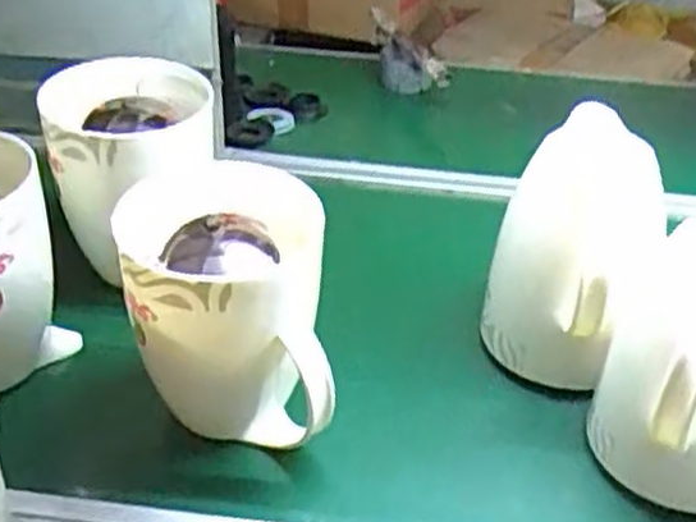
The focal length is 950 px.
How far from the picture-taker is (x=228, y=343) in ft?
2.139

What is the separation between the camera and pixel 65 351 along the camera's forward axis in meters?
0.796

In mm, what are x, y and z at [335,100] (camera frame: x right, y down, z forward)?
(-13, -178, 1056)

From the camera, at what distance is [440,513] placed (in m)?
0.713

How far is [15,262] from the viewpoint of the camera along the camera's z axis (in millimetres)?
653

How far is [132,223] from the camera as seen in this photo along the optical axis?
661 mm

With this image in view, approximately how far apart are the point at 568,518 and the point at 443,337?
7.28 inches

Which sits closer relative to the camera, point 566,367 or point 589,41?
point 566,367

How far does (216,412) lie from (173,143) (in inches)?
8.00

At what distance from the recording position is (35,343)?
0.724m

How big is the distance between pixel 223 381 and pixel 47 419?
173 millimetres

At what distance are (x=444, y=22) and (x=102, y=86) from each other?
837 millimetres

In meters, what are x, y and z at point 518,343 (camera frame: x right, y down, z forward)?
(0.141, 0.068, 0.781)

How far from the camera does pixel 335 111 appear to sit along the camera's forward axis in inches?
42.03

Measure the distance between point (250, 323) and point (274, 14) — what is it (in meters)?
0.632

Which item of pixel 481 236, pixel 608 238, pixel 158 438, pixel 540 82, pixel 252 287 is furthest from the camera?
pixel 540 82

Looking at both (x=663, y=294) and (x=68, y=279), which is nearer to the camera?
(x=663, y=294)

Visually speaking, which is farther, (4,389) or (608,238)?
(4,389)

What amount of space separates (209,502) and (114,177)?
24.8 centimetres

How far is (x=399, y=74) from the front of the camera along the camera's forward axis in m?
1.104

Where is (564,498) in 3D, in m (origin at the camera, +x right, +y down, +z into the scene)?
(0.167, 0.183, 0.727)

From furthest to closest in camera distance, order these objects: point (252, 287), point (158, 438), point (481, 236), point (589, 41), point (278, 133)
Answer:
1. point (589, 41)
2. point (278, 133)
3. point (481, 236)
4. point (158, 438)
5. point (252, 287)

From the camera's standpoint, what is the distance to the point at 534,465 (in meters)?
0.748
